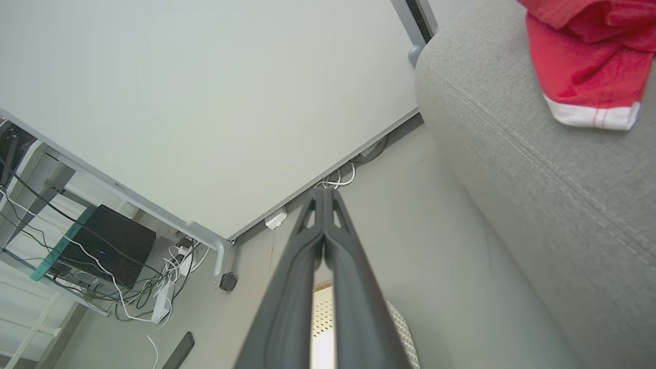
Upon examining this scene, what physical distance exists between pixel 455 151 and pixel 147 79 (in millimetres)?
723

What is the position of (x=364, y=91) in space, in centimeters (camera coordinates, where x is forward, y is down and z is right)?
(70.3, -25.6, 10.9)

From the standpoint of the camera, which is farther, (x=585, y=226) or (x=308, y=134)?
(x=308, y=134)

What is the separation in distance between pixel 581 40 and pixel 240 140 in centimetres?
73.4

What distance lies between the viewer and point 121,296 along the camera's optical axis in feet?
5.18

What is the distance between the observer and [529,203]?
7.74 inches

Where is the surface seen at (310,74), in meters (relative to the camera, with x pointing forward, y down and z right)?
(0.659, -0.285, -0.040)

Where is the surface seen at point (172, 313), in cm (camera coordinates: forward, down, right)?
(109.9, 59.1, -69.1)

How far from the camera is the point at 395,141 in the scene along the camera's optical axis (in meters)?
0.84

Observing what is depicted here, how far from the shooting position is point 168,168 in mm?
784

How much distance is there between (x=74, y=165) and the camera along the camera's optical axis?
0.73 m

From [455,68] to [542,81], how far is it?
137 mm

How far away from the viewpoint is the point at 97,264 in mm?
1510

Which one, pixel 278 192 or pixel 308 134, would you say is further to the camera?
pixel 278 192

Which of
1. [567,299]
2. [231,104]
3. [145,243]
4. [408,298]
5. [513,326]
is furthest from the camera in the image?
[145,243]

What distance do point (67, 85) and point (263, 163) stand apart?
53.7cm

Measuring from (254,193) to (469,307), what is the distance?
703mm

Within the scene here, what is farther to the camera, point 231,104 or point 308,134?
point 308,134

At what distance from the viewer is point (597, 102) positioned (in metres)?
0.15

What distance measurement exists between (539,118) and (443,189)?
0.45 m

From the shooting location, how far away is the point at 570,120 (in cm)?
16.1

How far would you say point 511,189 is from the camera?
217 millimetres

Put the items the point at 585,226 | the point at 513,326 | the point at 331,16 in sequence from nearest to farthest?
1. the point at 585,226
2. the point at 513,326
3. the point at 331,16
